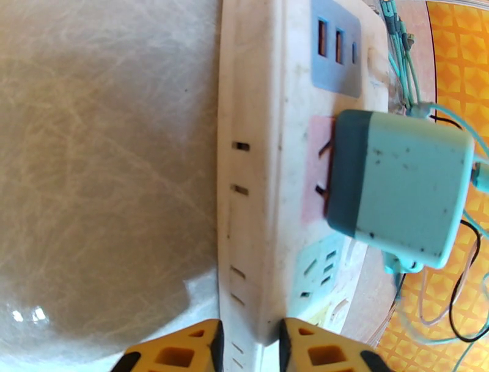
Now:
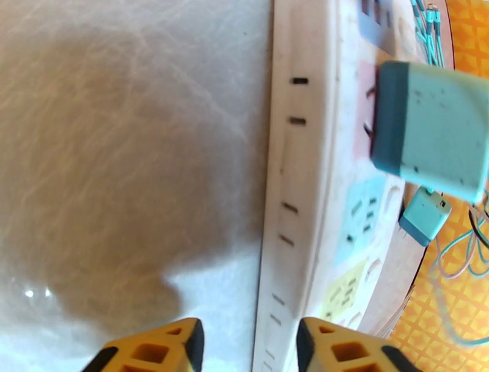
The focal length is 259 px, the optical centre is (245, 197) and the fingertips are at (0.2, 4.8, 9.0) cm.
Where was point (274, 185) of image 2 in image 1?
[223, 249]
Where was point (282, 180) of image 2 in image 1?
[229, 245]
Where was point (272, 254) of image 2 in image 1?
[228, 310]
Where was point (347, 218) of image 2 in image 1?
[299, 280]
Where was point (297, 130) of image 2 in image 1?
[241, 199]
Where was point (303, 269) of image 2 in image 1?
[255, 328]
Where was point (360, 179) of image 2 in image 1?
[313, 241]
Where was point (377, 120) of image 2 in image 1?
[332, 180]
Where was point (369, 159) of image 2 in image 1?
[323, 220]
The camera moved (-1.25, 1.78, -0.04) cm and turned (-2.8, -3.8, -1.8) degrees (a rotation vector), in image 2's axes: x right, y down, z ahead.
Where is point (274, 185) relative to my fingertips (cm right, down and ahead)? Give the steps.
In image 1: (223, 249)
Lens distortion: small
Without the rotation = (223, 249) rotated by (2.8, 3.8, 1.8) degrees = (239, 235)
Disparity in y = 235 - 185 = 50 px
Pixels from centre = 235 - 197 = 38 px
Depth = (focal length · move down - pixels from centre · move ahead) / disparity = (259 · 1.78 - 38 · (-0.04)) / 50 = (461.02 - (-1.52)) / 50 = 462.54 / 50 = 9.3 cm
Right of the camera = (x - centre x) · depth / focal length = (274 - 245) · 9.3 / 259 = 1.0 cm
Down from the camera = (y - centre y) · depth / focal length = (185 - 197) · 9.3 / 259 = -0.4 cm
Offset = (right, down, depth) - fingertips = (1.0, -0.4, 9.3) - (0.2, 4.8, 9.0) = (0.8, -5.2, 0.3) cm
Between the fingers? no
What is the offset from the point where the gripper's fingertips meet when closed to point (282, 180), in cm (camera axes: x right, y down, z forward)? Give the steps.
In image 1: (229, 245)
Lens distortion: small
Without the rotation = (229, 245) rotated by (2.8, 3.8, 1.8) degrees = (245, 232)
Disparity in y = 232 - 180 = 52 px
Pixels from centre = 232 - 197 = 35 px
Depth = (focal length · move down - pixels from centre · move ahead) / disparity = (259 · 1.78 - 35 · (-0.04)) / 52 = (461.02 - (-1.4)) / 52 = 462.42 / 52 = 8.9 cm
Right of the camera = (x - centre x) · depth / focal length = (282 - 245) · 8.9 / 259 = 1.3 cm
Down from the camera = (y - centre y) · depth / focal length = (180 - 197) · 8.9 / 259 = -0.6 cm
Offset = (right, down, depth) - fingertips = (1.3, -0.6, 8.9) - (0.2, 4.8, 9.0) = (1.1, -5.4, -0.1) cm
Between the fingers? no
